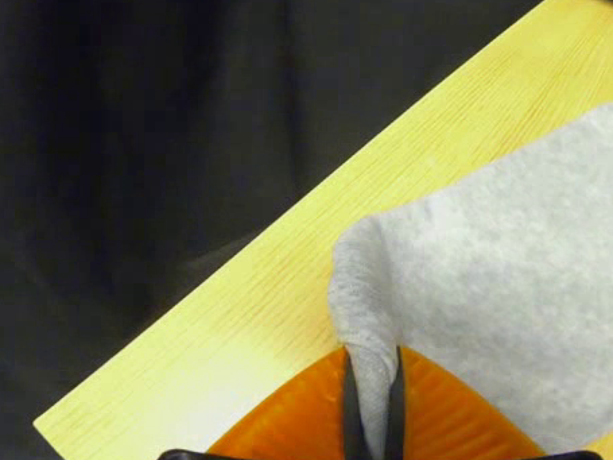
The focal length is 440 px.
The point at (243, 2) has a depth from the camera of 19.2 inches.
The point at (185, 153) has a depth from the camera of 23.0 inches.
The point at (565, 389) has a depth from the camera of 6.1 inches.
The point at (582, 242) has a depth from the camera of 7.6 inches.
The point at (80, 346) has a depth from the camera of 24.1 inches.
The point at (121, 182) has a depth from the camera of 20.9 inches.
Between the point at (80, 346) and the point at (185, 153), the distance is 15.5 inches.
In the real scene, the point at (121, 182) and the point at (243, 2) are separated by 12.2 inches, point to point.
